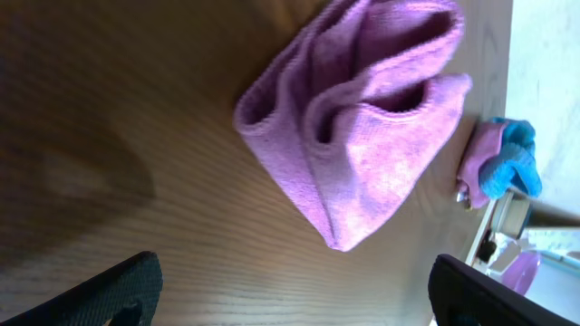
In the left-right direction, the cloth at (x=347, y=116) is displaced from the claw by 2.3 centimeters right.
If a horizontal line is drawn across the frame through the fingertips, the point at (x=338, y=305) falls below it.
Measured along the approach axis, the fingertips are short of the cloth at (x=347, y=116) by 4.6 centimeters.
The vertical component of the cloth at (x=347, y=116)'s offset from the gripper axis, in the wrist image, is 3.6 centimeters up.
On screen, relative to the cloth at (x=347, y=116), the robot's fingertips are lower.
